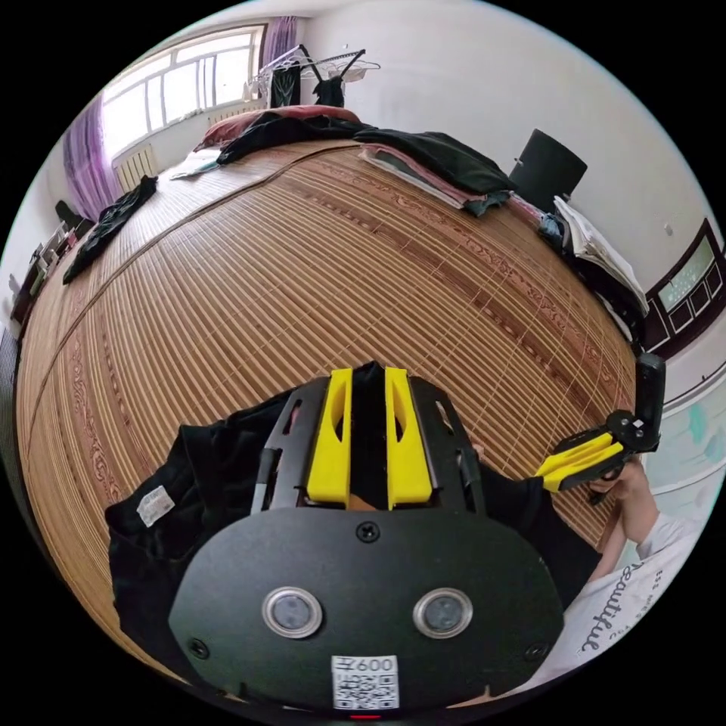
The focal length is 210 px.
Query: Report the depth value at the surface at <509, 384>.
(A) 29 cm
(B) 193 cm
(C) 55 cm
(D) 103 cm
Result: A
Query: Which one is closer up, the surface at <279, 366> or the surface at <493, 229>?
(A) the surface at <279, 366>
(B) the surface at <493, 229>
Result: A
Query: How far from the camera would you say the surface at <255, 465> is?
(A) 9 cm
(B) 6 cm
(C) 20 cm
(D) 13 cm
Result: C
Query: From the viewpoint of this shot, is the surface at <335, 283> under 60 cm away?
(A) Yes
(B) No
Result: A
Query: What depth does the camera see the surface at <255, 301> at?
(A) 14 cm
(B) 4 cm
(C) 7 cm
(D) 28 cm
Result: D
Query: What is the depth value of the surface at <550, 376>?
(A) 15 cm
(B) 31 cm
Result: B
